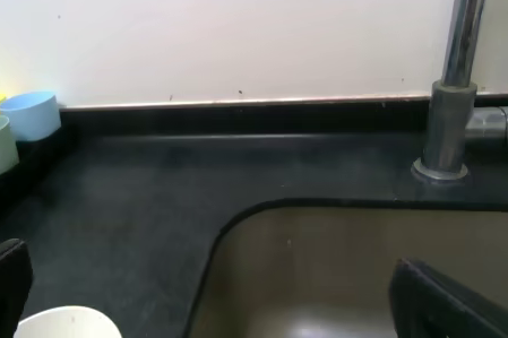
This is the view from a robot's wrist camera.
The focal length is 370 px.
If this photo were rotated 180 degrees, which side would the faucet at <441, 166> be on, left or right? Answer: left
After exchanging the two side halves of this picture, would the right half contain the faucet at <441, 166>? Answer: no
